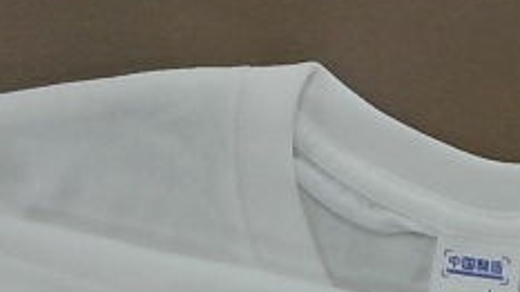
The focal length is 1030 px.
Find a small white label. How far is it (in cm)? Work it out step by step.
Position in the image: (472, 270)
Edge pixels: (431, 271), (519, 282)
Size in pixels = sqrt((519 - 431)**2 + (282 - 271)**2) = 89 px
True size ~ 3.1 cm
Depth = focal length * true size / size in pixels = 1030 * 3.1 / 89 = 35.9 cm
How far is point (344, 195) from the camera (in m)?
0.354
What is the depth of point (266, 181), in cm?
35.2
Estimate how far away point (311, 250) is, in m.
0.355
